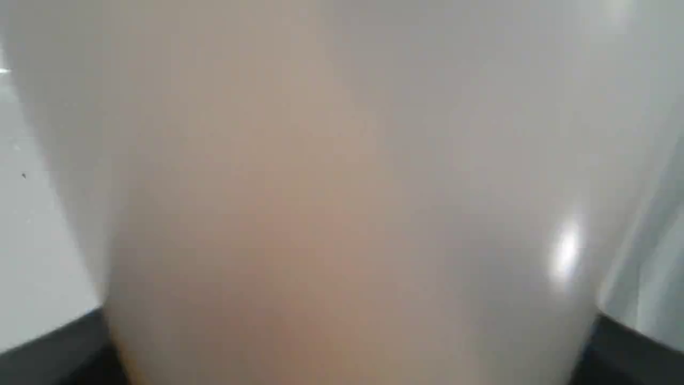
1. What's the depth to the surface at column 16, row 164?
approx. 23.8 cm
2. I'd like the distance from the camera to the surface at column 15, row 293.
approx. 23.4 cm
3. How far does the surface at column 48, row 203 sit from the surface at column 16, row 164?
approx. 2.6 cm
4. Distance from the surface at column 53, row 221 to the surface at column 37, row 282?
approx. 3.2 cm
